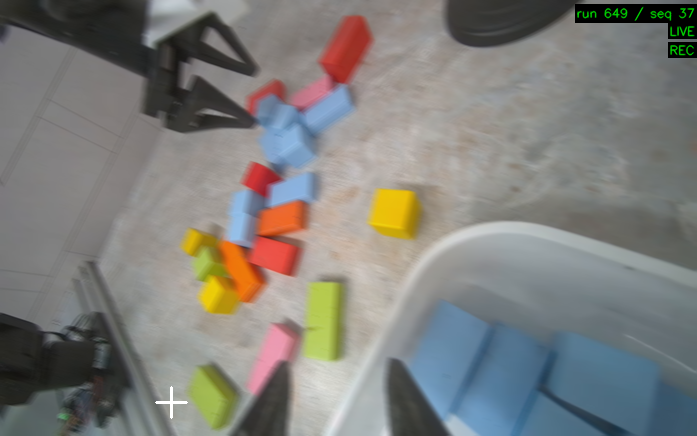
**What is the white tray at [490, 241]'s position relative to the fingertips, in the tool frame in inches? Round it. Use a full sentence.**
Along the gripper's own axes, the white tray at [490, 241] is offset from the fingertips by 3 inches to the right, 1 inch up and 2 inches forward.

